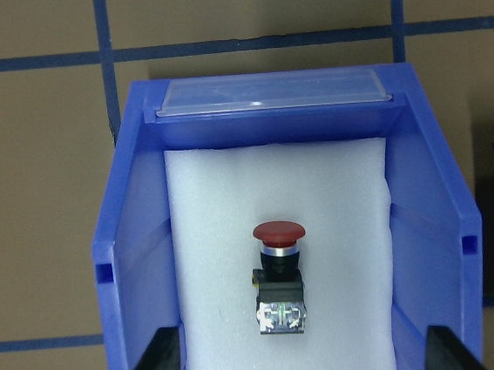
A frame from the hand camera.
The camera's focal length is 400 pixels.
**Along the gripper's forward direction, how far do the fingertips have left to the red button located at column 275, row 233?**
roughly 12.6cm

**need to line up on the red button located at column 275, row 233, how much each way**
left: 1.3cm; up: 1.2cm

